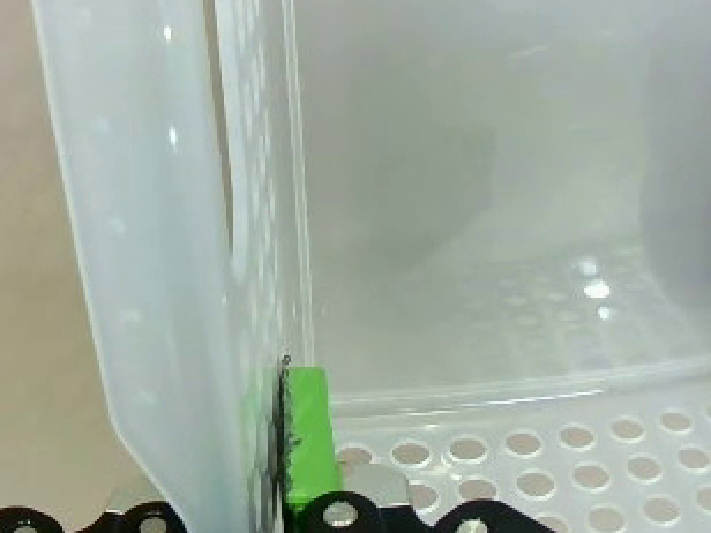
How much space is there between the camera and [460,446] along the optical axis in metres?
0.204

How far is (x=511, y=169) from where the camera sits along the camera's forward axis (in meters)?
0.197

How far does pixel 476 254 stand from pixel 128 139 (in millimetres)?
143

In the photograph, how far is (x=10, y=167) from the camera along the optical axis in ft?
0.555

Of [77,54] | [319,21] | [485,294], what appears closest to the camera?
[77,54]

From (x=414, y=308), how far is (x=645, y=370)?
0.065 meters

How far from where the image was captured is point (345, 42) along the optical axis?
0.180 meters

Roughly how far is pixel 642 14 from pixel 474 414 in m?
0.106

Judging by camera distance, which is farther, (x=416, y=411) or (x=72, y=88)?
(x=416, y=411)

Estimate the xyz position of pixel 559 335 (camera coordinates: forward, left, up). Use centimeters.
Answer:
(20.8, -5.2, -1.8)

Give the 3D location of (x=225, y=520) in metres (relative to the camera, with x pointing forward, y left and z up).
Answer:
(0.099, 0.015, -0.032)

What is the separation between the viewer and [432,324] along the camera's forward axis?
0.211 m

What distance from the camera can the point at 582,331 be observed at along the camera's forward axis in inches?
8.17

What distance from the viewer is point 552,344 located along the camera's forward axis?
209mm

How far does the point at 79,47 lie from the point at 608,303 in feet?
0.545

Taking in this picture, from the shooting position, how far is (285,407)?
0.133 metres

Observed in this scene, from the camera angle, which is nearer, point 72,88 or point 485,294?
point 72,88

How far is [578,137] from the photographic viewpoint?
0.194 m

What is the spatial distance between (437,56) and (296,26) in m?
0.032

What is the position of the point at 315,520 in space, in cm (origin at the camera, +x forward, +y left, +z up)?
(10.6, 0.5, -3.3)

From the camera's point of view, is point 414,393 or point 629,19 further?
point 414,393

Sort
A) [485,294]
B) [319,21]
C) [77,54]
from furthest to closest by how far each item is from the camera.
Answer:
[485,294]
[319,21]
[77,54]

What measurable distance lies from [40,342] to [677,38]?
16.8 centimetres
